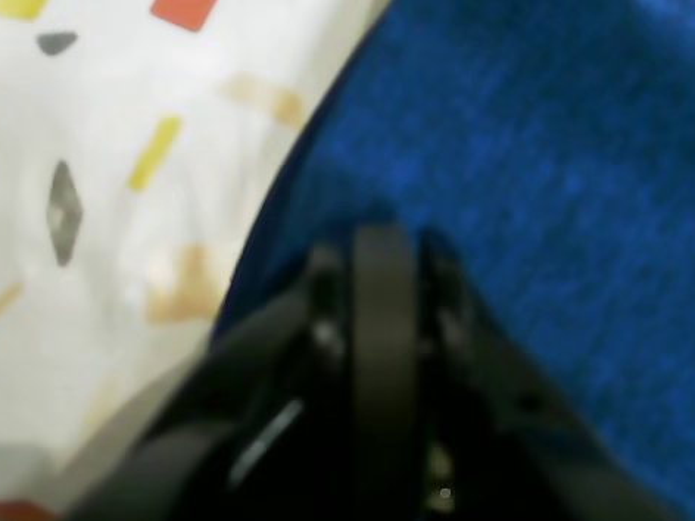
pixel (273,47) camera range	125 mm
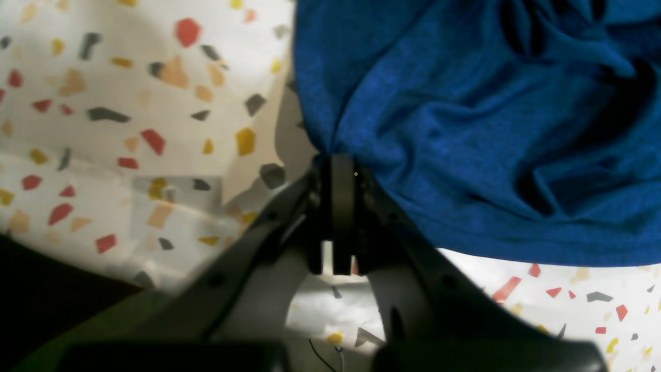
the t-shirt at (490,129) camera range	158 mm
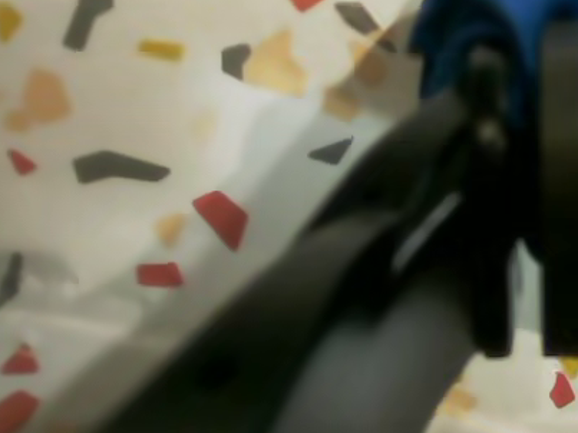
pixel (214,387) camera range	68 mm
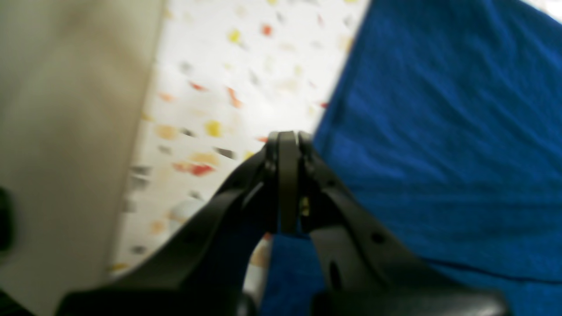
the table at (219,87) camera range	182 mm
